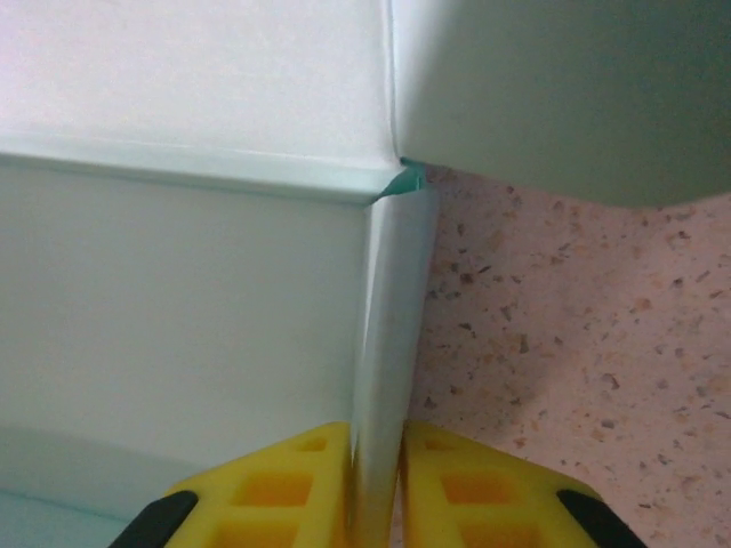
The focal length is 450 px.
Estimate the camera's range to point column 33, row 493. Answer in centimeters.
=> The depth is 13.5 cm.
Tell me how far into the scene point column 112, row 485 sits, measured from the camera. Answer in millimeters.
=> Estimated at 130 mm.
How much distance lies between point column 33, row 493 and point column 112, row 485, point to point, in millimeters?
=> 28 mm or so.
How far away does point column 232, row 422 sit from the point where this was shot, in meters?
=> It's about 0.121 m away.
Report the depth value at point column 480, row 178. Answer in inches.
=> Roughly 4.2 in from the viewpoint.
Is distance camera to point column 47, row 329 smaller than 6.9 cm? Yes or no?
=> no
